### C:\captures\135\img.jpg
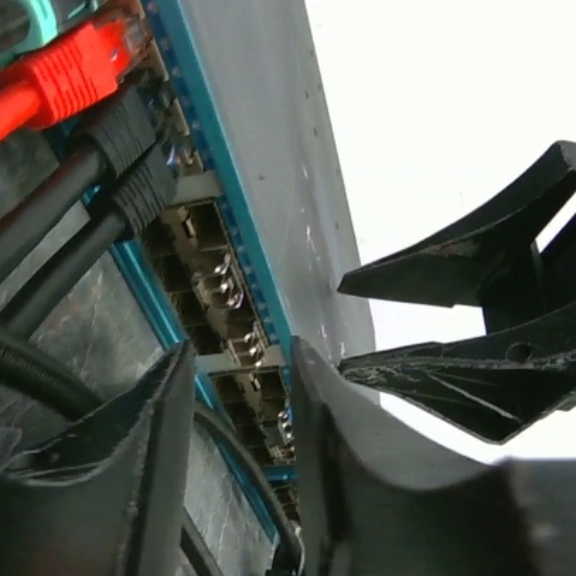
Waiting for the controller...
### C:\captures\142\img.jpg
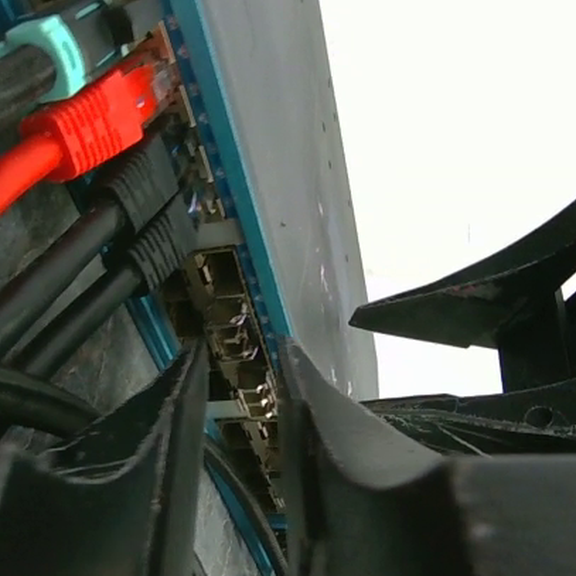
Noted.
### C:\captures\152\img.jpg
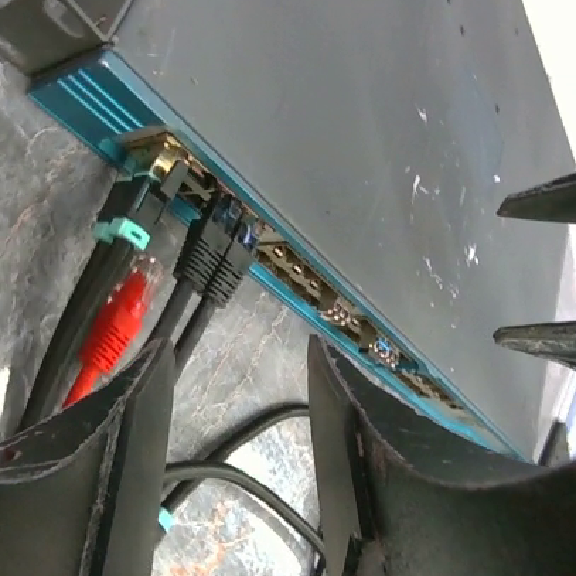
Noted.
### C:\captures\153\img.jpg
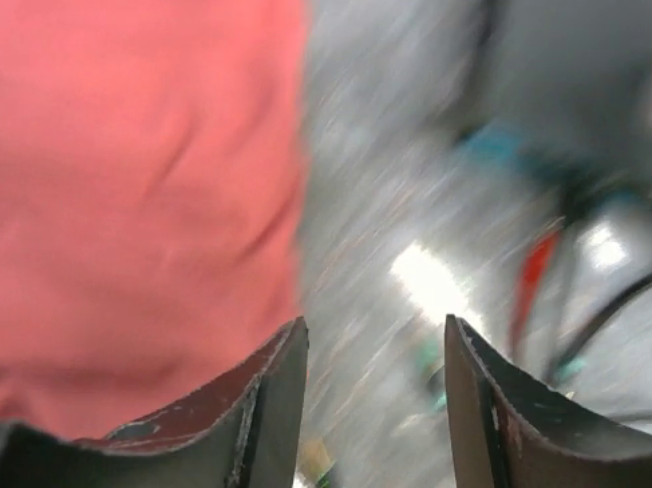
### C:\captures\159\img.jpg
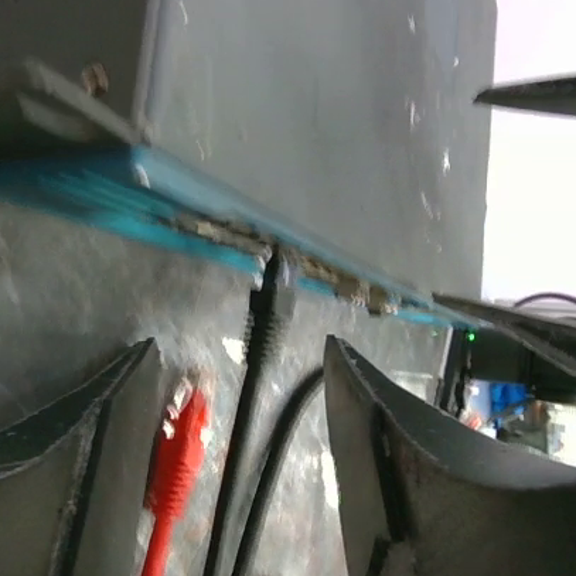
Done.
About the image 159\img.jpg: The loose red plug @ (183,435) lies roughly 0.03 metres from the fingertips.
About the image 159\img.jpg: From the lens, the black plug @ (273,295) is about 0.16 metres away.
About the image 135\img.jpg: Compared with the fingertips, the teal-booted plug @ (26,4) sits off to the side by 0.03 metres to the left.
